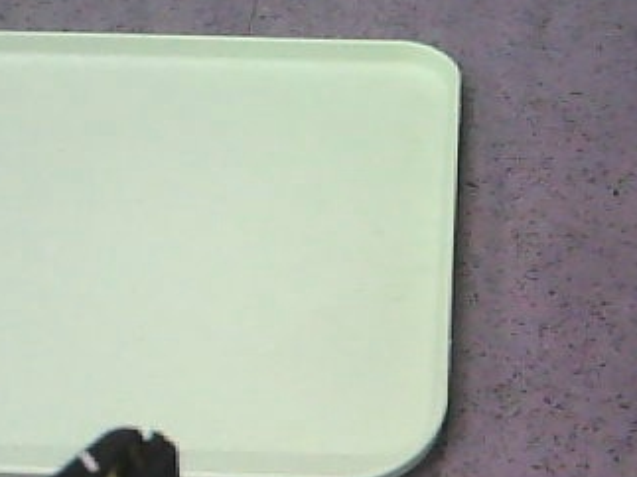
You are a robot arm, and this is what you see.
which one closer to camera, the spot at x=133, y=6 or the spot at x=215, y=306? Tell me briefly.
The spot at x=215, y=306 sits closer.
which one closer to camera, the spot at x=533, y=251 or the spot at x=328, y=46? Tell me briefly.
The spot at x=533, y=251 sits closer.
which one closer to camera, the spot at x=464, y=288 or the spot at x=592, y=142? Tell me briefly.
The spot at x=464, y=288 sits closer.
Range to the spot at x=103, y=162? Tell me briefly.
Approximately 454 mm.
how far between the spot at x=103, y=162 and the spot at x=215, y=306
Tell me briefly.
They're about 107 mm apart.
